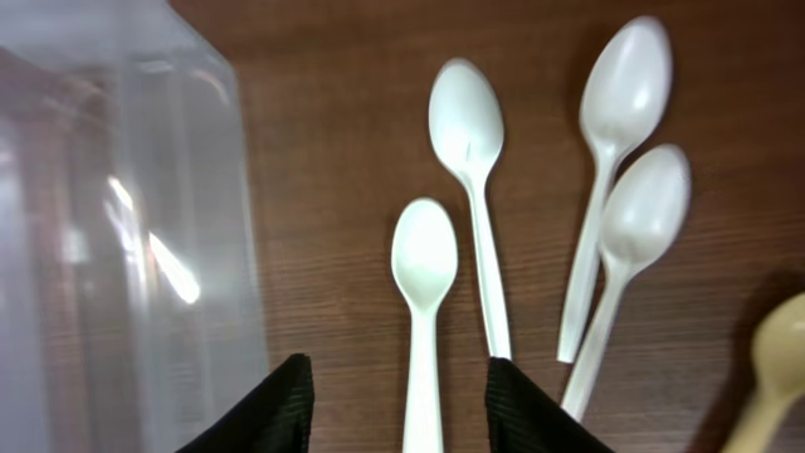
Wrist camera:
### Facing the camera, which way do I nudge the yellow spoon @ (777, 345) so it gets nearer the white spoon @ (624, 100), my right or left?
Right

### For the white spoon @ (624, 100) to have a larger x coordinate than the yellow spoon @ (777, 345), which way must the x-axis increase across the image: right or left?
Left

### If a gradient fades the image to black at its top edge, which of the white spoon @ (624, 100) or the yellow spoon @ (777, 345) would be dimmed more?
The white spoon

